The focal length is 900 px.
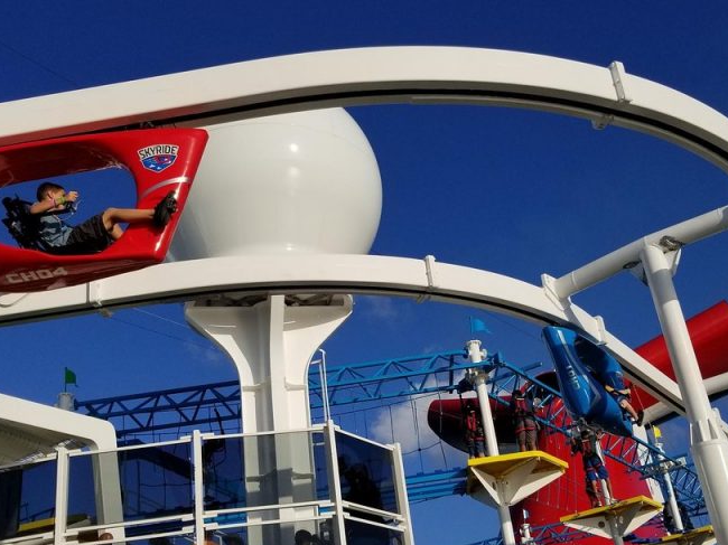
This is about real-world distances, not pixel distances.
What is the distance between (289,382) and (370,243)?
8.46ft

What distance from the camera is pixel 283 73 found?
22.7 ft

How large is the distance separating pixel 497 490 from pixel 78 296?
9.24m

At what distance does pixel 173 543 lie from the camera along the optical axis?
7.51 metres

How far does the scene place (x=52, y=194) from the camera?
6.57 m

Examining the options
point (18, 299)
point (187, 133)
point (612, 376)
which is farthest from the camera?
point (612, 376)

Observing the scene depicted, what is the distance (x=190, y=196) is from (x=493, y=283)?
4.04 m

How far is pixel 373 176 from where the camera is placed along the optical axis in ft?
41.5

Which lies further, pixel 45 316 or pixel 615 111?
pixel 45 316

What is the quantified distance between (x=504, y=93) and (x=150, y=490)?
4412 mm

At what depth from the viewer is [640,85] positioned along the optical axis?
7.40m

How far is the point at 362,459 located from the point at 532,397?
15002 millimetres

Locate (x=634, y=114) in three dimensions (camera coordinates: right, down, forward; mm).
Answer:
(2252, -1316, 7426)

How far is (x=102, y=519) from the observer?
7589 mm

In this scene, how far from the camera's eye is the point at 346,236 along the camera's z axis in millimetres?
12145

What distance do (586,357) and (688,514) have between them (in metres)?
18.4

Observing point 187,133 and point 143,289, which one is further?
point 143,289

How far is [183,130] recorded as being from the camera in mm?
6707

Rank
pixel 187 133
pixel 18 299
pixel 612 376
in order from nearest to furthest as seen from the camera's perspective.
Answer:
pixel 187 133 < pixel 18 299 < pixel 612 376

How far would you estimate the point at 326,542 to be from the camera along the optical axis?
772cm

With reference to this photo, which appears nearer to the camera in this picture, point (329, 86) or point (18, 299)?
point (329, 86)

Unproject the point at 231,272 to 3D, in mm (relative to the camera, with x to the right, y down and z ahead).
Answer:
(-1542, 0, 10649)

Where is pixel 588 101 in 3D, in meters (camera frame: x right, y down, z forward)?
(1.82, -1.39, 7.24)
